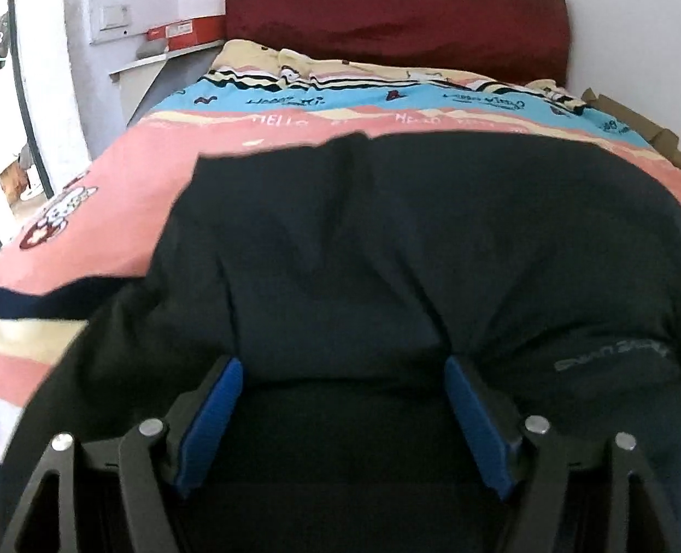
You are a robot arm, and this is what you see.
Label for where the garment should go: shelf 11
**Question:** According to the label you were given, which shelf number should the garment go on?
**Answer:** The garment should go on shelf 11.

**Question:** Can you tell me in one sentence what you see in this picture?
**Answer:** A large black piece of fabric, probably a garment, lies on a bed with colorful Hello Kitty bedding, with gripper fingers with blue pads in front of it.

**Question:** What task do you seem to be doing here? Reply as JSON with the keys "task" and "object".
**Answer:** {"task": "handling cloth, possibly to fold or arrange it", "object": "black fabric item, likely a garment"}

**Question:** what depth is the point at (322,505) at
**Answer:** 7.9 cm.

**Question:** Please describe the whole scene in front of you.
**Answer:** A black fabric item is spread over a bed whose cover has pink, blue, cream and dark stripes with Hello Kitty designs. Behind it is a dark red headboard-like surface against pale walls, with a red box on a light shelf or table to the left. Gripper fingers with blue pads reach in from the bottom of the view.

